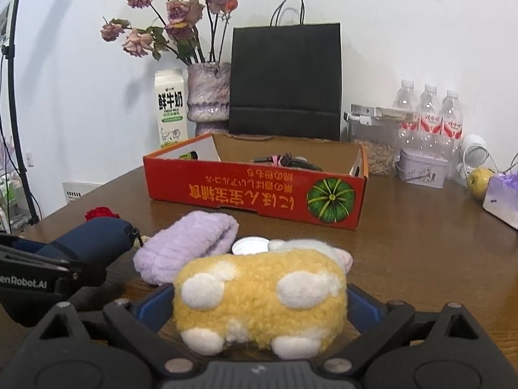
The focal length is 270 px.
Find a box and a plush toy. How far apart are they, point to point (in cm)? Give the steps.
Box: pixel (213, 171), depth ≈ 35.2 cm
Plush toy: pixel (281, 299), depth ≈ 11.0 cm
Offset in the image plane ≈ 12.3 cm
Depth offset = 35.2 - 11.0 = 24.2 cm
Straight-line distance = √(offset in the image plane² + depth offset²) = √(12.3² + 24.2²) = 27.1 cm
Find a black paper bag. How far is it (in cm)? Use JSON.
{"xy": [285, 79], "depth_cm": 52.2}
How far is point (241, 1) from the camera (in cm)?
54.3
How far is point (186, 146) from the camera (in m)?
0.489
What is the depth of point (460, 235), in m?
0.312
